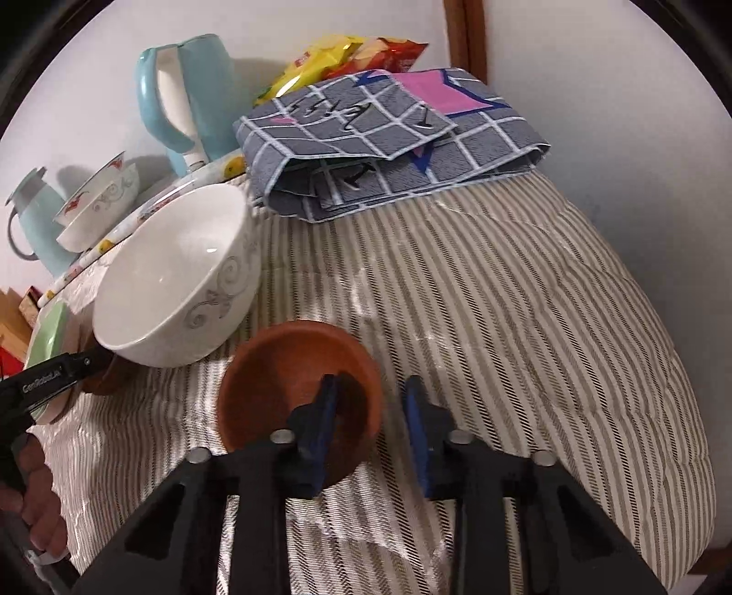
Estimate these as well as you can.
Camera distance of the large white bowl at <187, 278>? around 16.4 cm
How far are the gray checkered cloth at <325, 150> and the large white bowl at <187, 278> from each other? around 12.9 cm
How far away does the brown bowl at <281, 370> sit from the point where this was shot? around 11.9 cm
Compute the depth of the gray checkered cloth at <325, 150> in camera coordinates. around 16.7 cm
